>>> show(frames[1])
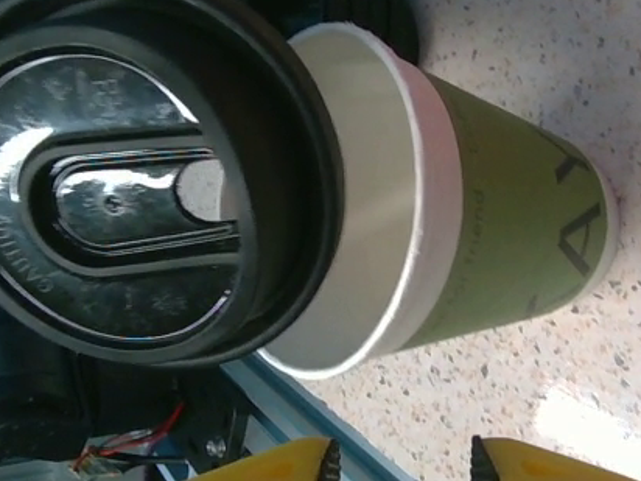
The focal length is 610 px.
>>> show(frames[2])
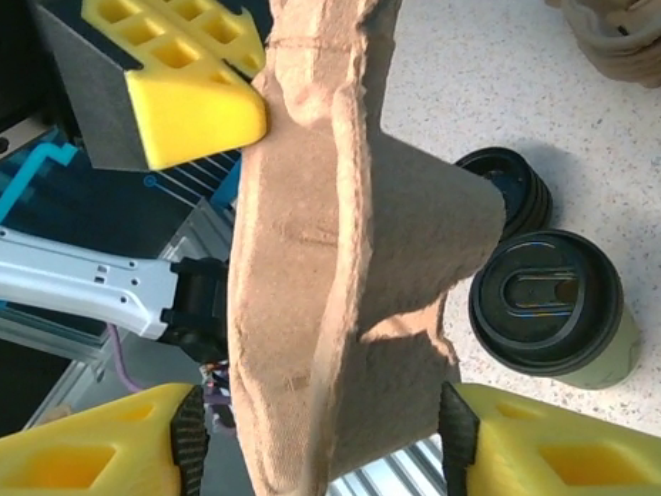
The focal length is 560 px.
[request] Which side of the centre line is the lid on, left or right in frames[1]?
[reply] left
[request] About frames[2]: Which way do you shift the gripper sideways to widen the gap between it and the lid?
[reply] left
